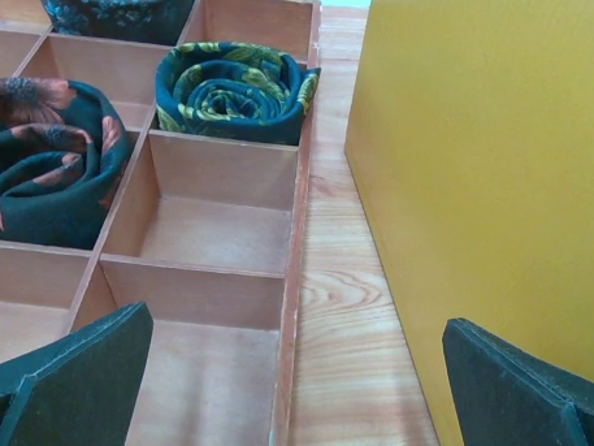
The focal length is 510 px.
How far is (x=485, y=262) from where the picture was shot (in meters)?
0.175

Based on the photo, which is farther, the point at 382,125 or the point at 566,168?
the point at 382,125

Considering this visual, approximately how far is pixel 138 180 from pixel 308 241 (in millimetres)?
99

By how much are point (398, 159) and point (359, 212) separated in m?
0.067

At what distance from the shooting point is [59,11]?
32.3 centimetres

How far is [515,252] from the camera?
6.21 inches

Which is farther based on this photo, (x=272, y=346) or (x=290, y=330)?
(x=272, y=346)

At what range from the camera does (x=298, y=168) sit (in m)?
0.269

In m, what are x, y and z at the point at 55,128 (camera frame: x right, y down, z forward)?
(-0.120, -0.047, 0.255)

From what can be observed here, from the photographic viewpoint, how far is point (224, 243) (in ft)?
0.937

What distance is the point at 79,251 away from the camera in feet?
0.718

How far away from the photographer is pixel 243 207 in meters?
0.305

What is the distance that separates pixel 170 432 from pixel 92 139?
144 mm

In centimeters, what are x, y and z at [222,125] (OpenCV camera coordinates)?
(-3.9, -5.1, 27.2)

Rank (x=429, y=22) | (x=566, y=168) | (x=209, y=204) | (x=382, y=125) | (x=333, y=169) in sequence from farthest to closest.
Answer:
(x=333, y=169) > (x=209, y=204) > (x=382, y=125) > (x=429, y=22) > (x=566, y=168)

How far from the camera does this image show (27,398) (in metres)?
0.082

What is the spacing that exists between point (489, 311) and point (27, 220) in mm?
187

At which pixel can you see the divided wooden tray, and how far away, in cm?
(202,334), 24.6 cm
